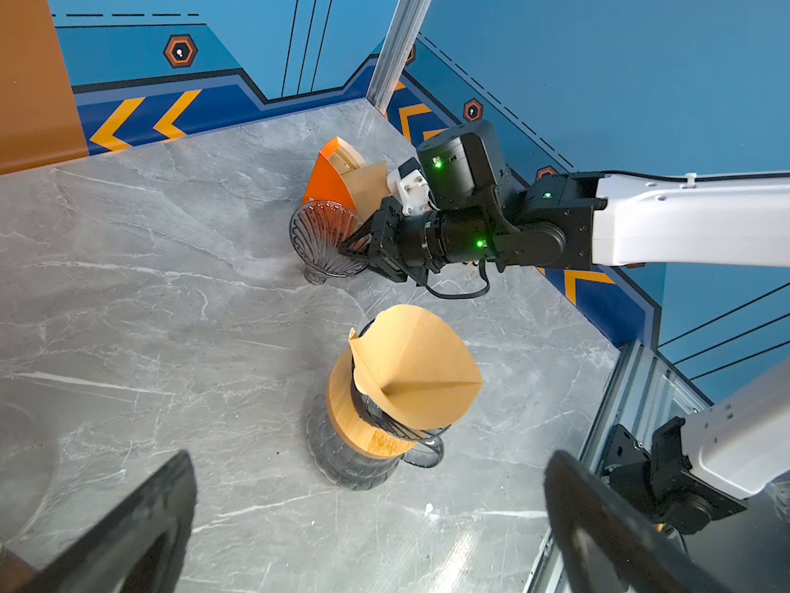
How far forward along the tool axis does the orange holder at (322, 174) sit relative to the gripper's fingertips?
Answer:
That'd be 42.8 cm.
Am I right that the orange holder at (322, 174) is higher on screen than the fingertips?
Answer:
Yes.
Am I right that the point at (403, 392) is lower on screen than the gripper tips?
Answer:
No.
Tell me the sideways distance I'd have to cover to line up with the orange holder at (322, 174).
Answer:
6.1 cm left, more or less.
